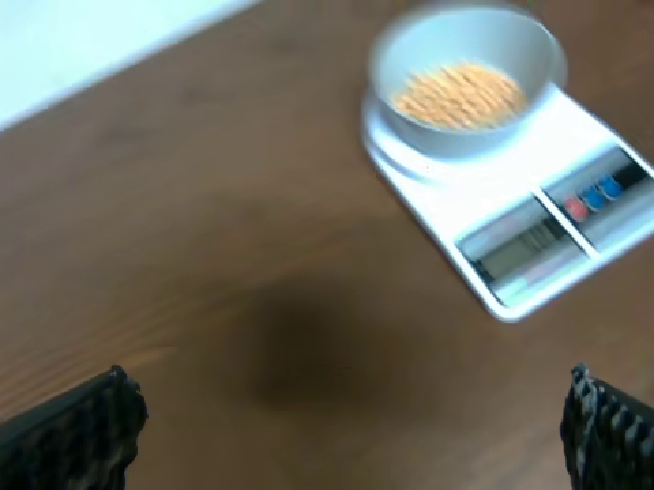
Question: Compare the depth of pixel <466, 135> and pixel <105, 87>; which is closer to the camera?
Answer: For pixel <466, 135> versus pixel <105, 87>, closer to the camera is pixel <466, 135>.

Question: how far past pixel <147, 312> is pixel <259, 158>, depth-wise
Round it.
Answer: Along the depth axis, pixel <259, 158> lies beyond pixel <147, 312> by 0.05 meters.

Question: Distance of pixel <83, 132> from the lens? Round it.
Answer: From the viewpoint of this photo, pixel <83, 132> is 0.48 meters away.

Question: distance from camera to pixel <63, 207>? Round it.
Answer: The range from the camera to pixel <63, 207> is 0.43 meters.

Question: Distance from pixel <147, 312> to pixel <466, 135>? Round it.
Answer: In the real scene, pixel <466, 135> and pixel <147, 312> are separated by 0.27 meters, point to point.

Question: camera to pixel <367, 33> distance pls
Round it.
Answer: From the viewpoint of this photo, pixel <367, 33> is 0.45 meters away.

